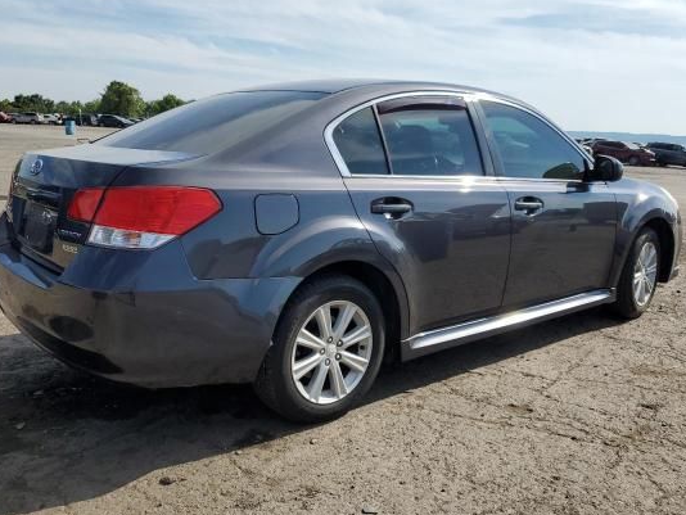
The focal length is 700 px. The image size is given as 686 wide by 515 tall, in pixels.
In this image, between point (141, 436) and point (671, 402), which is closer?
point (141, 436)

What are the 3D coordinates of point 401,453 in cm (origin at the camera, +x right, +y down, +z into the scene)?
(26, 88, 313)

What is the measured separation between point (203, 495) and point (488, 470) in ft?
3.95

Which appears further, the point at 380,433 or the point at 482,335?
the point at 482,335

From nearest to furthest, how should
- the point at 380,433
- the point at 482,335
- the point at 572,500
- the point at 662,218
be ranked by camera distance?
the point at 572,500 < the point at 380,433 < the point at 482,335 < the point at 662,218

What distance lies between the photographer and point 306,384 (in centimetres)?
334

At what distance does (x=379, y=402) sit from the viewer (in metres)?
3.71

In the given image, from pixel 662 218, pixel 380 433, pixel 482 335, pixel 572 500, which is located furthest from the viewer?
pixel 662 218

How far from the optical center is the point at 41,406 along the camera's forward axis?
138 inches

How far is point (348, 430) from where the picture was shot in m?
3.37

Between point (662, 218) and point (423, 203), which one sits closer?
point (423, 203)

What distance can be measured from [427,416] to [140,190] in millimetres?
1798

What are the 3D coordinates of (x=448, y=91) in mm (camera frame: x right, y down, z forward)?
(624, -976, 4114)

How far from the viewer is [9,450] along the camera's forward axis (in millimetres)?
3052

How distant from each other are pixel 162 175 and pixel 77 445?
129 centimetres

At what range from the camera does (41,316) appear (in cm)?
305

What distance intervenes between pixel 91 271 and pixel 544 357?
2940 millimetres

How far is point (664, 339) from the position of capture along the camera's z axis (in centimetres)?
499

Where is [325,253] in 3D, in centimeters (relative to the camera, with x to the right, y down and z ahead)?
(-8, -2, 316)

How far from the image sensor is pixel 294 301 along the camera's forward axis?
3151 mm

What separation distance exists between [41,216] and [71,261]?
43 cm

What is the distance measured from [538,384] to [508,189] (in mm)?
1150

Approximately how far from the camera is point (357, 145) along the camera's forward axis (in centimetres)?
353
